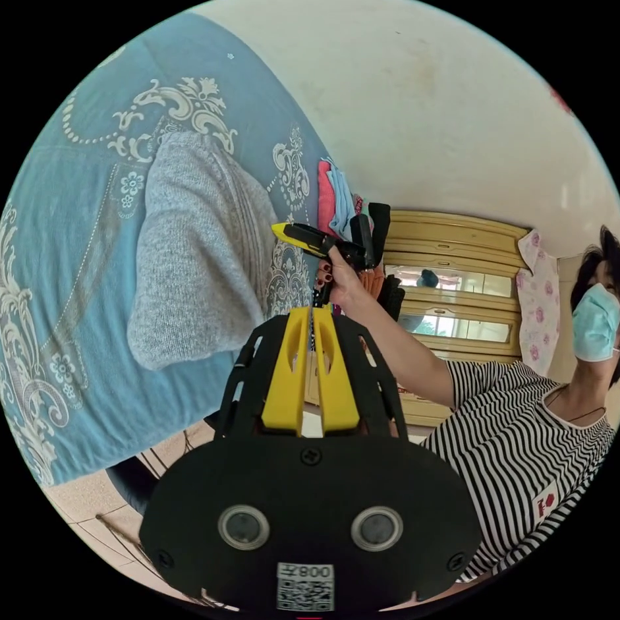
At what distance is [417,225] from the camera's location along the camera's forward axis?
73.15 inches

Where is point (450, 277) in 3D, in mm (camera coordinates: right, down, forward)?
(1660, -395, 1793)

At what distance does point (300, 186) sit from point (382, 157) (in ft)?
2.884

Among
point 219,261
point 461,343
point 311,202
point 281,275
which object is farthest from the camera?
point 461,343

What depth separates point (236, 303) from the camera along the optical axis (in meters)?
0.318

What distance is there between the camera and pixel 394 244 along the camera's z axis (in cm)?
199.8

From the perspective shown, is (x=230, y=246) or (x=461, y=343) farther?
(x=461, y=343)

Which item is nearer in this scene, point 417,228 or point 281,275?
point 281,275

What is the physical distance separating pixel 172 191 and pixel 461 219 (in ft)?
8.553

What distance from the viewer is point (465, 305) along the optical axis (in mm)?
1715

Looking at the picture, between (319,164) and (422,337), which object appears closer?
(319,164)

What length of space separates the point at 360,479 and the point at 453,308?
2.424 metres

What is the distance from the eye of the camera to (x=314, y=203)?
40.73 inches

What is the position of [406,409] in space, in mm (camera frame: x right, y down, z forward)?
(1372, 1391, 2167)

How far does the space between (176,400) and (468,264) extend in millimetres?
2592

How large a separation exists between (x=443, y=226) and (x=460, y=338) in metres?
1.351

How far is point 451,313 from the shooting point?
5.918ft

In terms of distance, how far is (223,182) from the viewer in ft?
0.909

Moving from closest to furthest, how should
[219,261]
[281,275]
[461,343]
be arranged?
[219,261]
[281,275]
[461,343]

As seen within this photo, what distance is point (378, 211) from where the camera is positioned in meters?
1.428

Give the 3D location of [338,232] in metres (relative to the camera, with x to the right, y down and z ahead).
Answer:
(0.164, -0.452, 1.017)

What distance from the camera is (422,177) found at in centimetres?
124.8

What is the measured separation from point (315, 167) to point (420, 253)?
5.086ft
